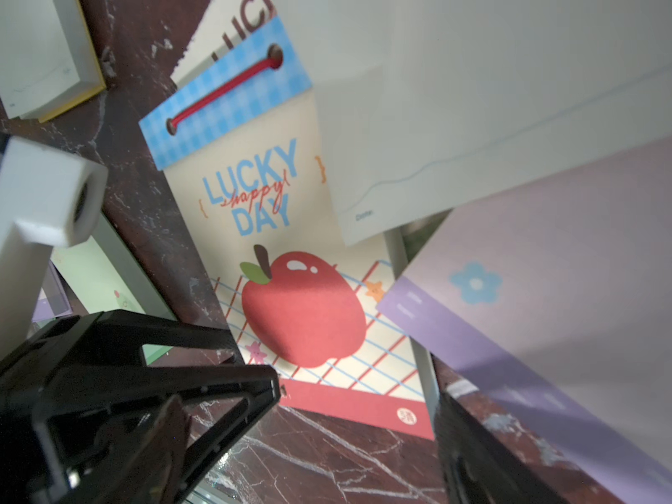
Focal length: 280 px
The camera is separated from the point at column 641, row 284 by 7.2 centimetres.
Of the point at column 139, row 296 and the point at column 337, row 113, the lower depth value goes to the point at column 337, row 113.
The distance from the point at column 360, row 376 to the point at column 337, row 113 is 9.4 centimetres.
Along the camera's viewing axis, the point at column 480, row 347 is 9.5 centimetres out.
